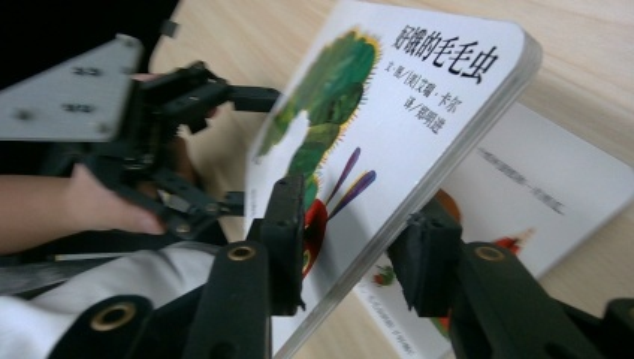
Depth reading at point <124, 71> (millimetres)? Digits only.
166
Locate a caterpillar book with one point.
<419, 112>
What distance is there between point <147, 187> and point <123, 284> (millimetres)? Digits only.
138
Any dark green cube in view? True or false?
False
